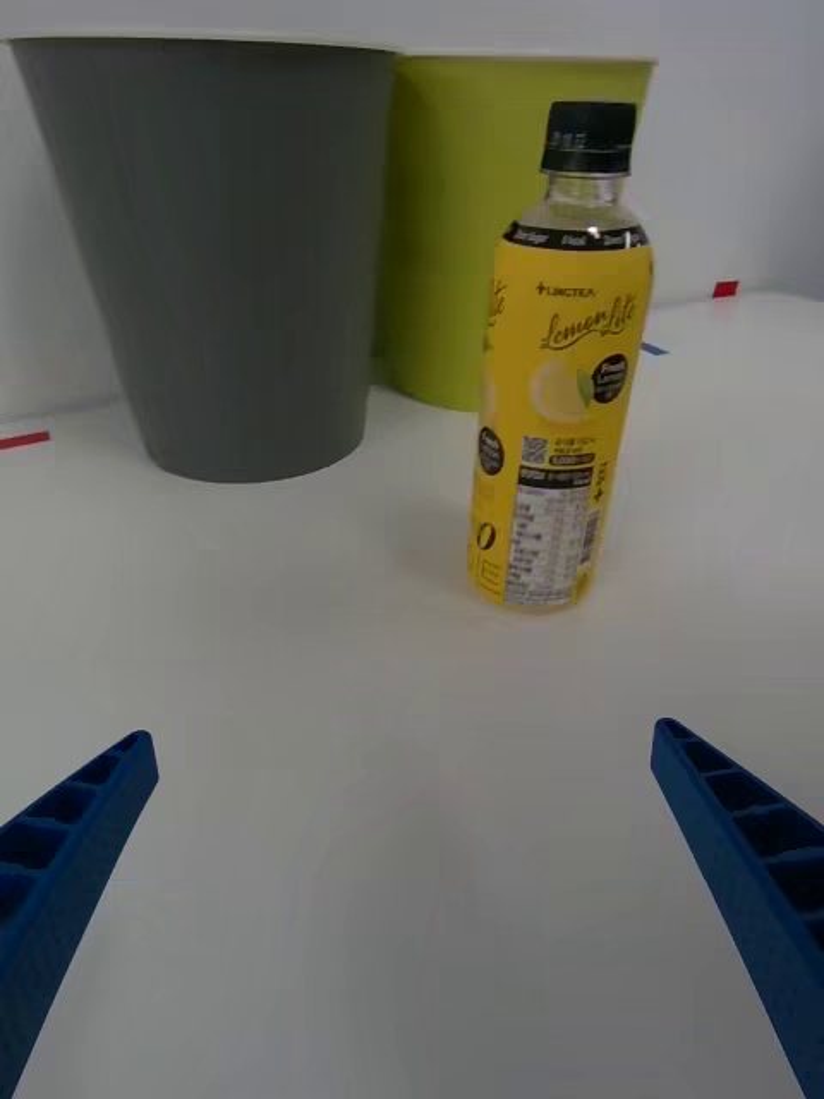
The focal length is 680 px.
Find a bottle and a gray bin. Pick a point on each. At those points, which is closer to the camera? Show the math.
Bottle: pixel (551, 368), depth ≈ 25.6 cm
Gray bin: pixel (222, 241), depth ≈ 34.0 cm
Compare the depths: 25.6 < 34.0
Closer: bottle
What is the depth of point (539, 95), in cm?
39.7
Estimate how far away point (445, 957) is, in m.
0.20
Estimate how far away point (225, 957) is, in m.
0.19
